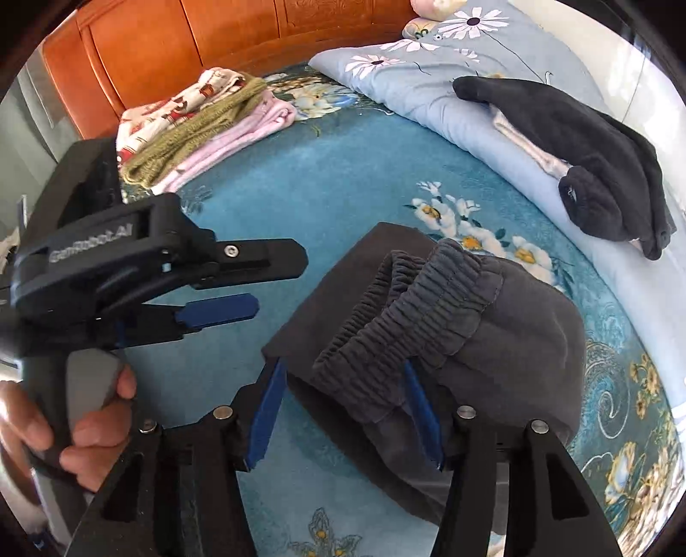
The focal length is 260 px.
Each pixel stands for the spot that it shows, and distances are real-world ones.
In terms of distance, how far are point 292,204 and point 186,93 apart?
0.299 meters

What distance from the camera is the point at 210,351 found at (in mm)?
247

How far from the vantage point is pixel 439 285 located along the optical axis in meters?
0.137

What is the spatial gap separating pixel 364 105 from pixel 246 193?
32.7 centimetres

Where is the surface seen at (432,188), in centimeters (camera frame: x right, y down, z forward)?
(12.4, -14.6, 32.6)

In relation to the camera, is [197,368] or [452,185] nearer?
[197,368]

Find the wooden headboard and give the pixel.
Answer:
(214, 43)

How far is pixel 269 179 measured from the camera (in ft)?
1.168

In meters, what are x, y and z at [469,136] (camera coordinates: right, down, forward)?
(0.202, -0.251, 0.327)

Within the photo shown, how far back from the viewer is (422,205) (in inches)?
12.38

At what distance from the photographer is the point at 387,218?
307mm

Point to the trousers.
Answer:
(492,342)

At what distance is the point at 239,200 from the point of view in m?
0.341

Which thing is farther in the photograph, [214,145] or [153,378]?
[214,145]

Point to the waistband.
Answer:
(411, 312)

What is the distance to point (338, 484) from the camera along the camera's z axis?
182mm

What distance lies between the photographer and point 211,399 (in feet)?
0.736

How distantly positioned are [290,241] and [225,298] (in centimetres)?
8.4

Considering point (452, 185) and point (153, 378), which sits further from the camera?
point (452, 185)

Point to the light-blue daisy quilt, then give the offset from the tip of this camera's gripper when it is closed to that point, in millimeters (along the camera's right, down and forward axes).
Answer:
(428, 86), offset (165, -435, 236)

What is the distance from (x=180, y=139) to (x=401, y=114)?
396mm
